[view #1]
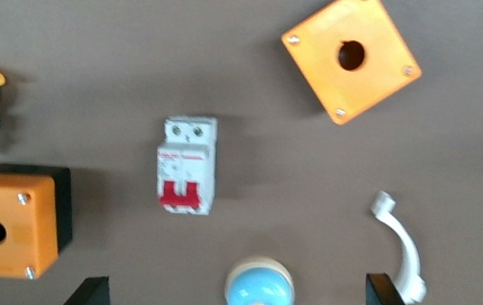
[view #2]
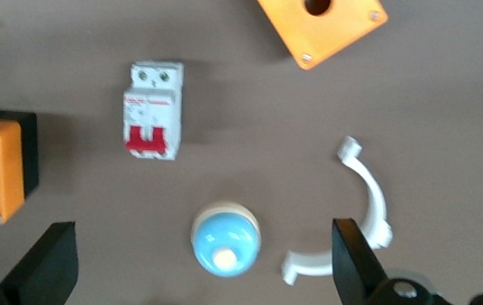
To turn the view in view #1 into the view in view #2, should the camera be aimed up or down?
Down
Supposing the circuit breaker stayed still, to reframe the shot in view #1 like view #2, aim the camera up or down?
Down
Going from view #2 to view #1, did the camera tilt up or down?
Up
